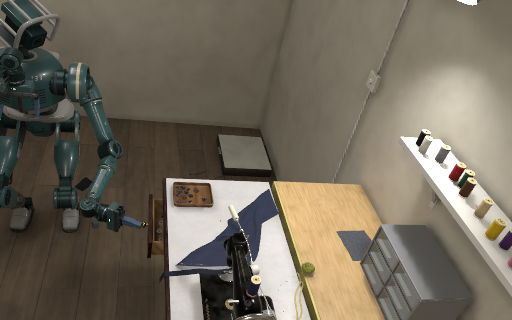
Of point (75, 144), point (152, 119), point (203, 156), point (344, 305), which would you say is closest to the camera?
point (344, 305)

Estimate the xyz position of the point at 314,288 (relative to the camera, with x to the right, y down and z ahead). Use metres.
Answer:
(0.199, 0.436, 1.470)

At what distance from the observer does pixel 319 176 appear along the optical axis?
2453mm

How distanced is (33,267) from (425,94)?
2013mm

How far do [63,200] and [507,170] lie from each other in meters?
1.813

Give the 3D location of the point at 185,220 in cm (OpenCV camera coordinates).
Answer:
(-26.5, 22.8, 162.9)

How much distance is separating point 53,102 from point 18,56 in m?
0.430

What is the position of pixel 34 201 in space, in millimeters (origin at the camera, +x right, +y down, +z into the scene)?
(-1299, 243, 2539)

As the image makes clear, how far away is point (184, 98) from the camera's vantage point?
3368 mm

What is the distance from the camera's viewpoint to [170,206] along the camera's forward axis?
1671 millimetres

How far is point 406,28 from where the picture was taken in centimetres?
171.9

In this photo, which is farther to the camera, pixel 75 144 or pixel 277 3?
pixel 277 3

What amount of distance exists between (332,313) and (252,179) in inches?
69.91

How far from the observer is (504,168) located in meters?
1.229

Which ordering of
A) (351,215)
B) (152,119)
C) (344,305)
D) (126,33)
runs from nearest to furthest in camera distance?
1. (344,305)
2. (351,215)
3. (126,33)
4. (152,119)

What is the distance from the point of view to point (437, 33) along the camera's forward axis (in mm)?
1537

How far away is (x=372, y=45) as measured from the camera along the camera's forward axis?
6.445 feet

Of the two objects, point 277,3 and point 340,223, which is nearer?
point 340,223

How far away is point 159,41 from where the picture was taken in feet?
10.005

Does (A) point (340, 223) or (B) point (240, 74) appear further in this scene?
(B) point (240, 74)

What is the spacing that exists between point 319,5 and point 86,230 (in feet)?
6.180

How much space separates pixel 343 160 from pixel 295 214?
0.563 metres

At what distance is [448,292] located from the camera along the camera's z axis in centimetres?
129.7
